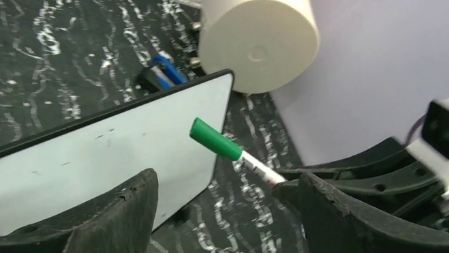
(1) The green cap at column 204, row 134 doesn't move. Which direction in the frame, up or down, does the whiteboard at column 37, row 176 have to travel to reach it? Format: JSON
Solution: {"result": "up"}
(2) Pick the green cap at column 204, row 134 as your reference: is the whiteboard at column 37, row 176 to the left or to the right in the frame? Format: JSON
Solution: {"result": "left"}
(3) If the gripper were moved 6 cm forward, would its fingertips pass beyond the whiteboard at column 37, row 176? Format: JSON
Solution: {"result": true}
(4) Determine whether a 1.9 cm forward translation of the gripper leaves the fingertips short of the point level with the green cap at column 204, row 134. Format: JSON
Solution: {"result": true}
